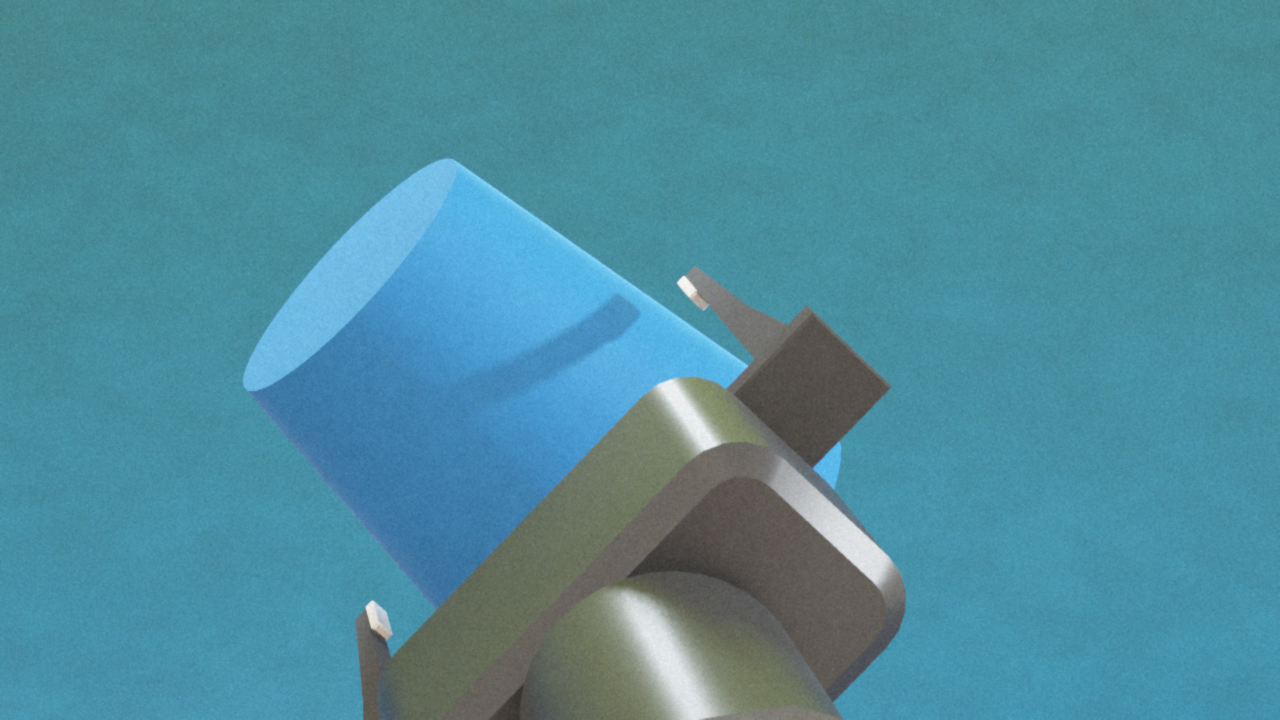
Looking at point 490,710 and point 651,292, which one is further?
point 651,292

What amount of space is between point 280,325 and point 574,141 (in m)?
2.121

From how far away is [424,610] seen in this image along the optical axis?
2.302 meters

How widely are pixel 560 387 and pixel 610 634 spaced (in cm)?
15.3

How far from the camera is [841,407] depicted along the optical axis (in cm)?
53.4

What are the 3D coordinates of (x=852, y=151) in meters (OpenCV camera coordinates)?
(0.188, -0.185, 2.749)

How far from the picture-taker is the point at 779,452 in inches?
19.33

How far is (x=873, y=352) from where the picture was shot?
253.6cm

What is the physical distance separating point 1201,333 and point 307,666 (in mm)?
805

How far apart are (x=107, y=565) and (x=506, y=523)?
1.770m

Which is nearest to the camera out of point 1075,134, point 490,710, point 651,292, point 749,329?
point 490,710

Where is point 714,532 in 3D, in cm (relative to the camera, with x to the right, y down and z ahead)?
(1.2, 2.7, 48.2)

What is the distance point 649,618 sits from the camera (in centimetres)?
46.0

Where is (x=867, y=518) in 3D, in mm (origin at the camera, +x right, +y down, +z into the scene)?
(175, 122, 2384)

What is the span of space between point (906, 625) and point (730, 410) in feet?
5.936

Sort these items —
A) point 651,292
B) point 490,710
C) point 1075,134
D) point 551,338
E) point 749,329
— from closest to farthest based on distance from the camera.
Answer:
point 490,710, point 749,329, point 551,338, point 651,292, point 1075,134

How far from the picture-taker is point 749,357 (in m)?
2.530

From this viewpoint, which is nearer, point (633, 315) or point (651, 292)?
point (633, 315)

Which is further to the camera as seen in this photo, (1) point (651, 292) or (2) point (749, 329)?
(1) point (651, 292)

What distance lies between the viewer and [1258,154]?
2.751 meters

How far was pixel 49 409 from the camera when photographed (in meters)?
2.473

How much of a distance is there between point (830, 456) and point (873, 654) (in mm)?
146

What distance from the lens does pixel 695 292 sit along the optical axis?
614 millimetres
